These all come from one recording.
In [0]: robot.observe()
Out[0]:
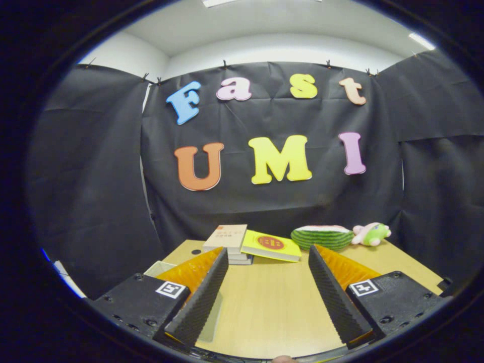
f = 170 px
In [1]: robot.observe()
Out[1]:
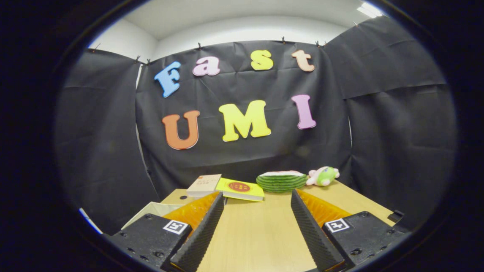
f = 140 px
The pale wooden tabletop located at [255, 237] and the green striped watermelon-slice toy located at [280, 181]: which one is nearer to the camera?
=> the pale wooden tabletop
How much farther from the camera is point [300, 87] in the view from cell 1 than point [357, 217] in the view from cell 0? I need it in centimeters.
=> 17.5 cm
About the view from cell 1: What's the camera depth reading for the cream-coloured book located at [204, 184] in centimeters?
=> about 76.2 cm
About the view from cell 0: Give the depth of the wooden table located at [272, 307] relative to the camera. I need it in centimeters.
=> about 35.7 cm
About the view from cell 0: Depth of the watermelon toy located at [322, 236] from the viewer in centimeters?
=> about 61.6 cm
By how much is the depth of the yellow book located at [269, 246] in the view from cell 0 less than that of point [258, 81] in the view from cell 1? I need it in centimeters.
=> 40.3 cm
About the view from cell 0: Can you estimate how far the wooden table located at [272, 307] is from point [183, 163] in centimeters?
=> about 101.7 cm
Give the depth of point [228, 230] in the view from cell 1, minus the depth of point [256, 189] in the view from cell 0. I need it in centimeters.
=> -53.6 cm
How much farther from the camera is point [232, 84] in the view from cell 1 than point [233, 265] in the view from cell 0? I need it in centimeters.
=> 42.3 cm
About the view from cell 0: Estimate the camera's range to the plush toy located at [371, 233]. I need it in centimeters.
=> about 53.4 cm
